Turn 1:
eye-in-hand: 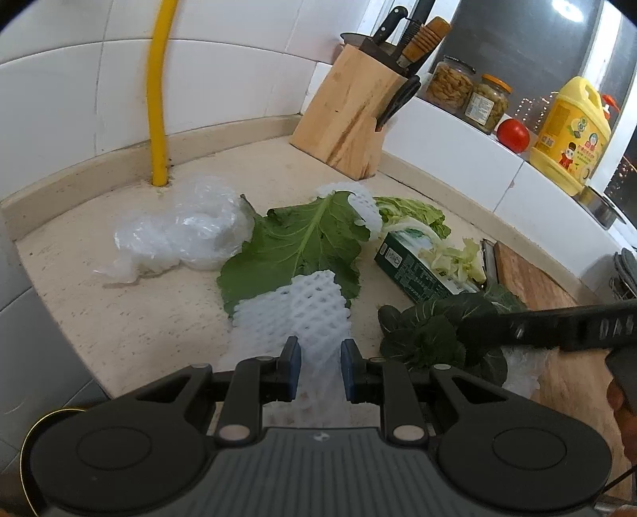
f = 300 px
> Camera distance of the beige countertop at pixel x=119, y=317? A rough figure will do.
17 centimetres
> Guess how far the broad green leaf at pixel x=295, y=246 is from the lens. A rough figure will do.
28 centimetres
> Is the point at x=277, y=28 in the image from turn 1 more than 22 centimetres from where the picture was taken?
yes
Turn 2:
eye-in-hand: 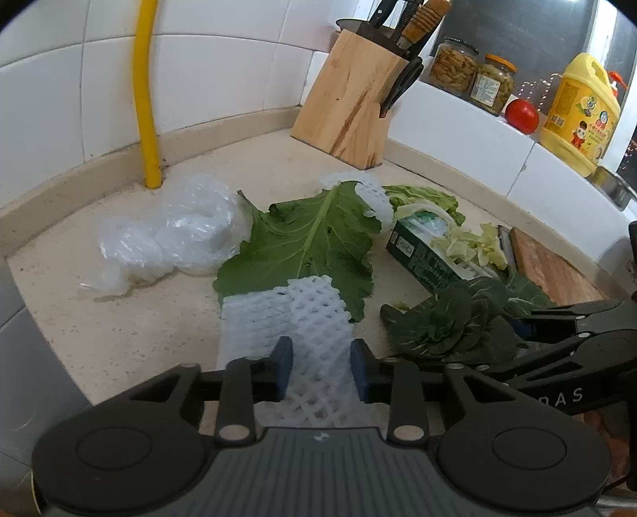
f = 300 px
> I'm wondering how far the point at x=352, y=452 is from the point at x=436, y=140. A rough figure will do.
55 centimetres
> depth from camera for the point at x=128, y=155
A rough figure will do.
25 centimetres
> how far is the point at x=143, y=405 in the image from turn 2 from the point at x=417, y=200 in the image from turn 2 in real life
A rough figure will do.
31 centimetres
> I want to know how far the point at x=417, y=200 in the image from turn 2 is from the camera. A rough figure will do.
31 centimetres
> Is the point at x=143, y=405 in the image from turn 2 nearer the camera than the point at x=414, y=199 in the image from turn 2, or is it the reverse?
the point at x=143, y=405 in the image from turn 2
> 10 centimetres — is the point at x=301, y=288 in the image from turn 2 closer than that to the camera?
no
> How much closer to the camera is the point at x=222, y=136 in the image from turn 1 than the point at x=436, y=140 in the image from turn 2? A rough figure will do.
8 centimetres
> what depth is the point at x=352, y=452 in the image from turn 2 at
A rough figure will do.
5 centimetres
